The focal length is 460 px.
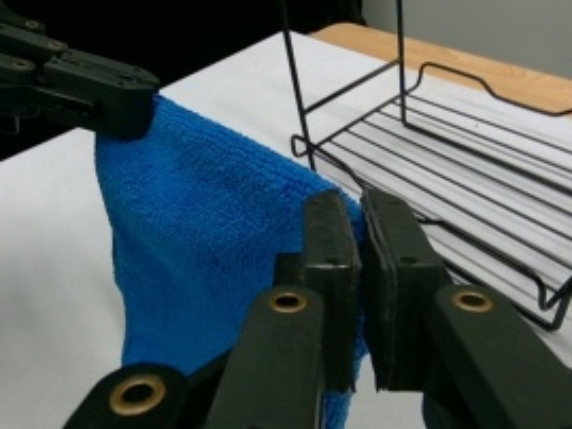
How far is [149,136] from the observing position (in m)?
0.187

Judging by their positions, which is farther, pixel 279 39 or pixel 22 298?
pixel 279 39

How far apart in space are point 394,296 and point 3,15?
0.214 m

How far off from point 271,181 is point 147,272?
0.081m

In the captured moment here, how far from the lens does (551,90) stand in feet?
1.434

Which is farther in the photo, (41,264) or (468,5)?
(468,5)

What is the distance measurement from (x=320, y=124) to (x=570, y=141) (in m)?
0.212

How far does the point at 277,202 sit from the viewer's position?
134mm

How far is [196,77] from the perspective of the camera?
56.7 centimetres

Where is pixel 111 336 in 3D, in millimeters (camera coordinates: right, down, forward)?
(-108, 76, 296)

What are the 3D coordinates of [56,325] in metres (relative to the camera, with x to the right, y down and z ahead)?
(-0.149, 0.073, 0.311)

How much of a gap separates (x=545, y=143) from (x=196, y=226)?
30.8cm

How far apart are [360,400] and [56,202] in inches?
12.59

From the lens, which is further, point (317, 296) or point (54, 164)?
point (54, 164)

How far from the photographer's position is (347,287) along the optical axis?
0.077 meters

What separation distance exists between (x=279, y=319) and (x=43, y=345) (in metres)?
0.287

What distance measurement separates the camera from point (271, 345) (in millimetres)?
61

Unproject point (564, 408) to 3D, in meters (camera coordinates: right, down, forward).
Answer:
(0.030, 0.021, 0.048)

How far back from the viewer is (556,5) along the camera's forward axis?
1246 millimetres

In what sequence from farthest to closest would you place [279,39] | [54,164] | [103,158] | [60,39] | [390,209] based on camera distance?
1. [60,39]
2. [279,39]
3. [54,164]
4. [103,158]
5. [390,209]

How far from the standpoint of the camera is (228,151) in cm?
15.8

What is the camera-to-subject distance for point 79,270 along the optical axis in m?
0.347

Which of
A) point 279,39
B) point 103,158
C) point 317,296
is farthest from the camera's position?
point 279,39
